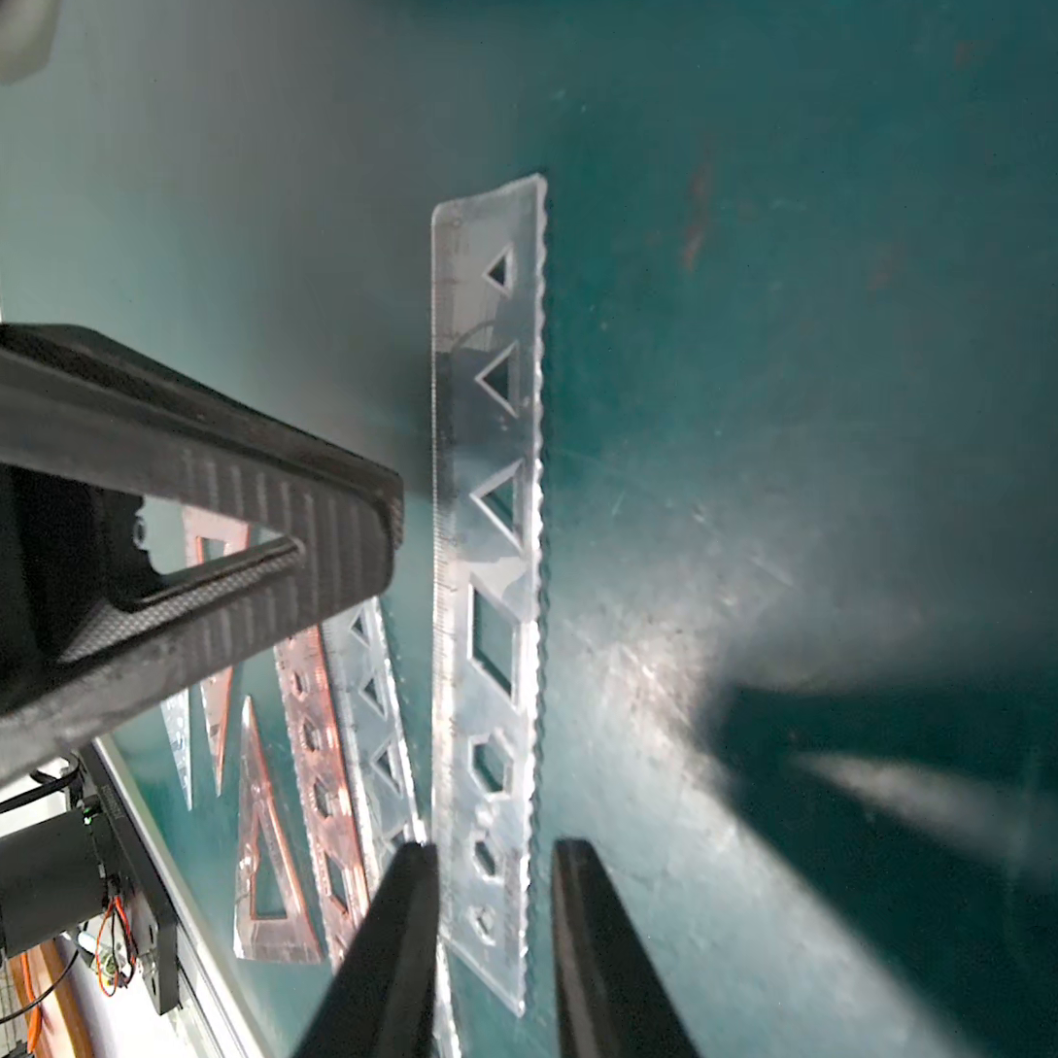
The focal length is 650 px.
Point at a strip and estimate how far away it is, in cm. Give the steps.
Position in the image: (486, 231)
Opposite edges: (488, 193), (488, 985)
Size in the image = 985 − 193 = 792 px
Actual size ≈ 16.0 cm
Depth = focal length × actual size ÷ size in the image = 650 × 16.0 ÷ 792 = 13.1 cm
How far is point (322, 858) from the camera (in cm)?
20.1
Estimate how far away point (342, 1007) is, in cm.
6.9
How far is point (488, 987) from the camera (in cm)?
15.0
